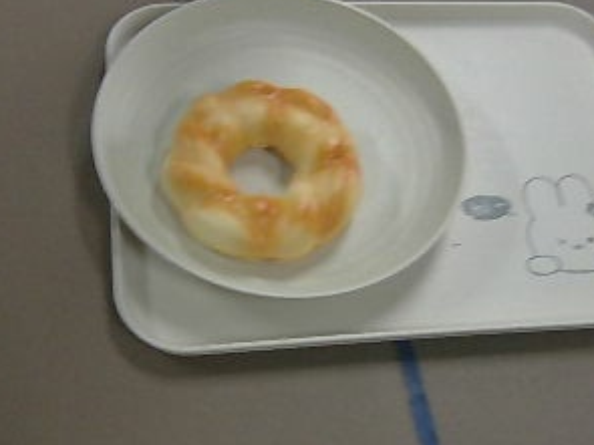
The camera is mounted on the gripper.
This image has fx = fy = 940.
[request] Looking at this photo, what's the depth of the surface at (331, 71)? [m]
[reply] The surface at (331, 71) appears at a camera distance of 0.541 m.
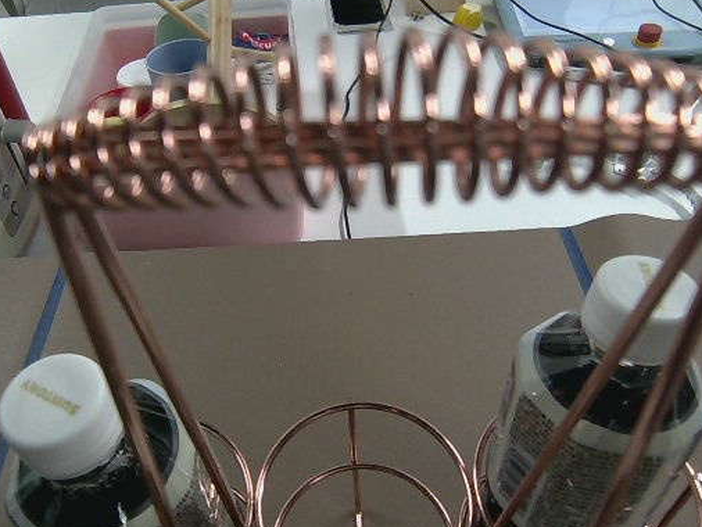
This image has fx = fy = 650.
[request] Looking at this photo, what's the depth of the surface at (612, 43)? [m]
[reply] The surface at (612, 43) appears at a camera distance of 0.872 m.
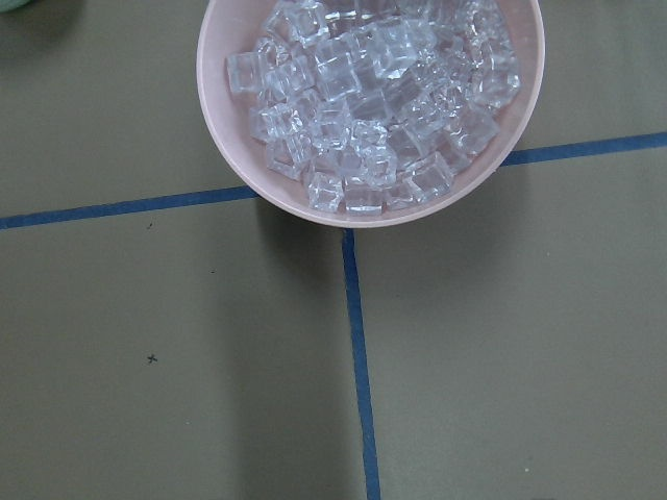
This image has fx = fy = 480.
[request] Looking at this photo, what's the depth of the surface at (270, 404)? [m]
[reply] The surface at (270, 404) appears at a camera distance of 0.373 m.
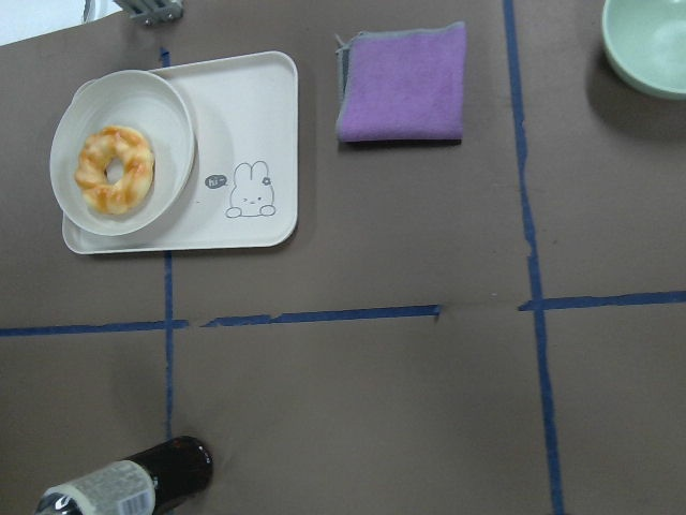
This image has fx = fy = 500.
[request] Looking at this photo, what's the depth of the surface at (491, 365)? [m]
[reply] The surface at (491, 365) appears at a camera distance of 0.462 m.
